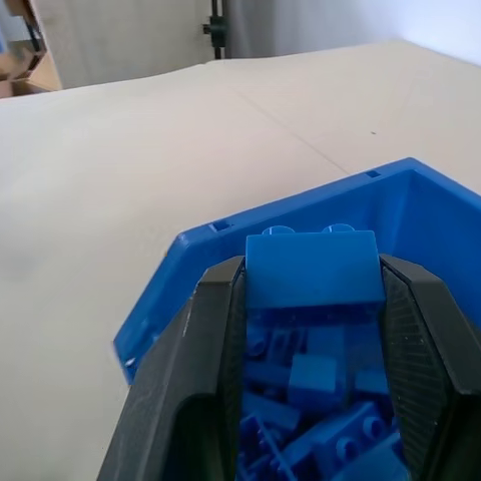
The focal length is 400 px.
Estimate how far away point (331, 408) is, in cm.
16.5
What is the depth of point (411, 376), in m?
0.069
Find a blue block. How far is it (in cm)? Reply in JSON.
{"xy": [314, 393], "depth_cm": 16.4}
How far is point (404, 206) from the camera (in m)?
0.225
